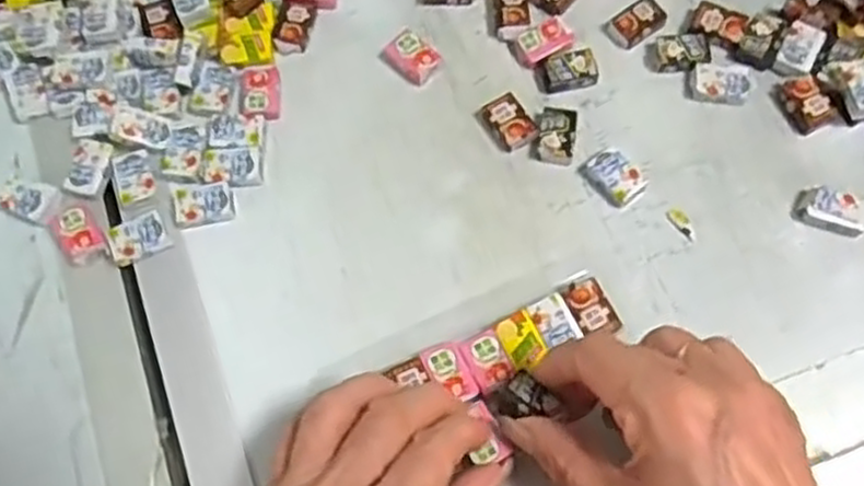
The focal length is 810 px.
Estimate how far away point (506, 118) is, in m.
0.379
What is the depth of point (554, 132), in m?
0.375
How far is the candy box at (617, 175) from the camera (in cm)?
37.1
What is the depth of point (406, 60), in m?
0.390
